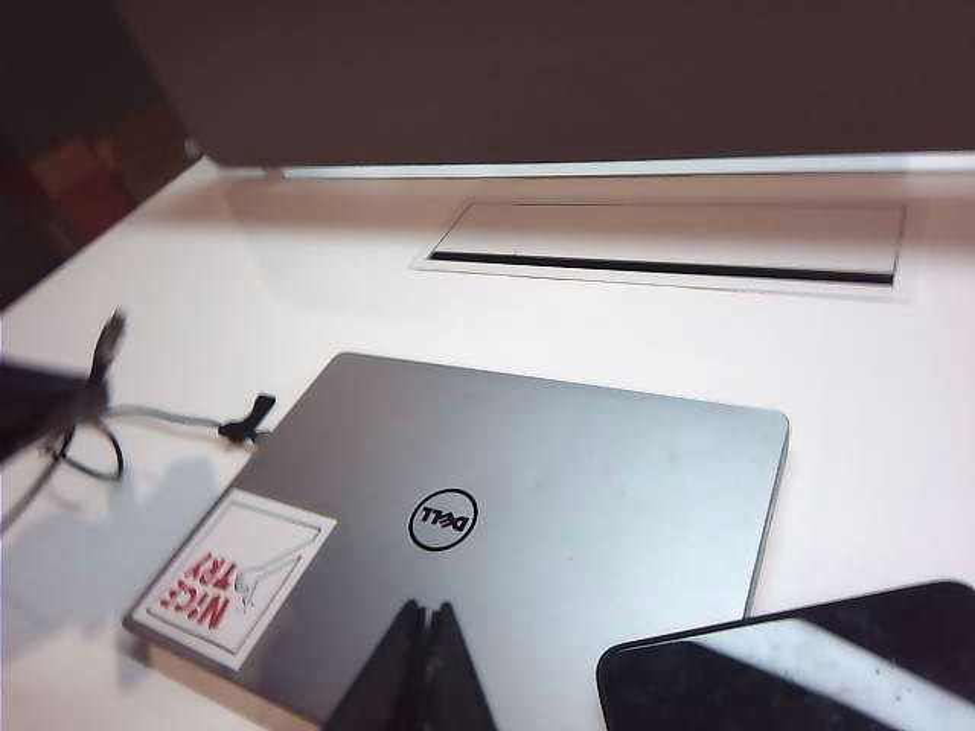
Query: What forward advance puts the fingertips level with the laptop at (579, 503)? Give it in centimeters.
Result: Approx. 21.5cm.
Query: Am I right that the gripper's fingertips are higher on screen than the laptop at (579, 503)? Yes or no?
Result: No.
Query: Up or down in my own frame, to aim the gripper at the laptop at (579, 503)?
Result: Down.
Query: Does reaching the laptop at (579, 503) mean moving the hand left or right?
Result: Right.
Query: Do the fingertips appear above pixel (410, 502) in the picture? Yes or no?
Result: No.
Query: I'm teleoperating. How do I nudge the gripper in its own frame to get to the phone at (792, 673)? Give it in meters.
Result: Right 0.125m, down 0.168m and forward 0.112m.
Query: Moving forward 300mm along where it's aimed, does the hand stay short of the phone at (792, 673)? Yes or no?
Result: No.
